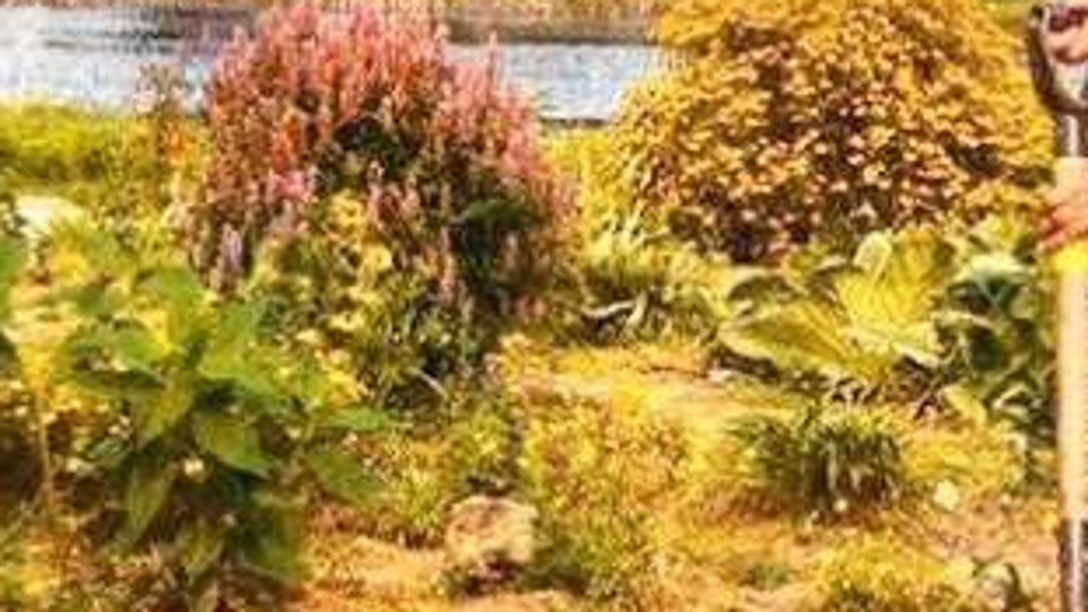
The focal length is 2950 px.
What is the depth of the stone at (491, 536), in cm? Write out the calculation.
Endpoints: (442, 544), (539, 544)
Real span ≈ 19.7 cm
Apparent span = 539 − 442 = 97 px
Depth = focal length × real span / apparent span = 2950 × 19.7 / 97 = 599.1 cm
